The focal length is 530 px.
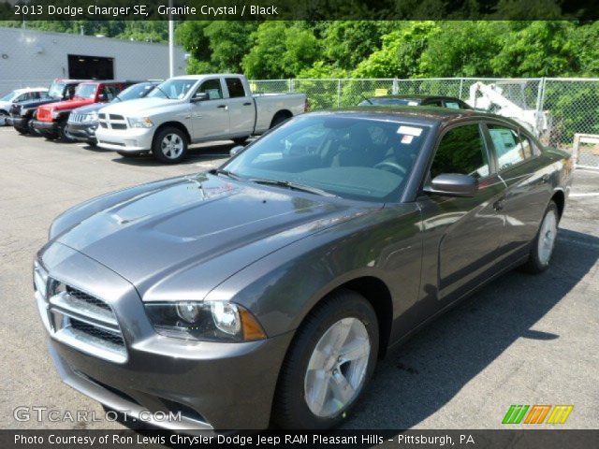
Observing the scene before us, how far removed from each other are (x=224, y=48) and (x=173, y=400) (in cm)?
2980

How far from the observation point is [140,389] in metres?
2.28

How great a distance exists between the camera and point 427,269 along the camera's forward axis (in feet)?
10.5

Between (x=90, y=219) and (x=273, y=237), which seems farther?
(x=90, y=219)

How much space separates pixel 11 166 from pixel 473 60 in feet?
47.2

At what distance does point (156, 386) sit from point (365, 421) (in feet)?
3.95

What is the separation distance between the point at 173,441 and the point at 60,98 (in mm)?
17175

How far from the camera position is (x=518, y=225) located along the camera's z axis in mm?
4352

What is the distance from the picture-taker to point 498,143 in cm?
429

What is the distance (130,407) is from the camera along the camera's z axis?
2.38 metres

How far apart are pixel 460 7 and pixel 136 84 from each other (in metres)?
15.2

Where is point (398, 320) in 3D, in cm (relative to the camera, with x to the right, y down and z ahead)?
(57, 55, 305)

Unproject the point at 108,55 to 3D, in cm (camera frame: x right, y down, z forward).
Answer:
(-1452, -1281, 4003)

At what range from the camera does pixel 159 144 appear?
38.1 ft

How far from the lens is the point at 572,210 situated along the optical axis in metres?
7.71

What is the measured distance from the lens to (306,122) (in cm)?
423

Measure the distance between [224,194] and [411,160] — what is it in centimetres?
123

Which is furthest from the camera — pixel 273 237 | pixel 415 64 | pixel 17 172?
pixel 415 64

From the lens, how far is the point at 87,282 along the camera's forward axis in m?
2.42

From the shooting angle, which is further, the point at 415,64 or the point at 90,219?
the point at 415,64

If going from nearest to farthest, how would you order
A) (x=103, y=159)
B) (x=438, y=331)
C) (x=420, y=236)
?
(x=420, y=236), (x=438, y=331), (x=103, y=159)

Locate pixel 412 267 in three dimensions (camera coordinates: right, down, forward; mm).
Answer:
(656, 253, 3070)

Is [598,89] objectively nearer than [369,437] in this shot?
No
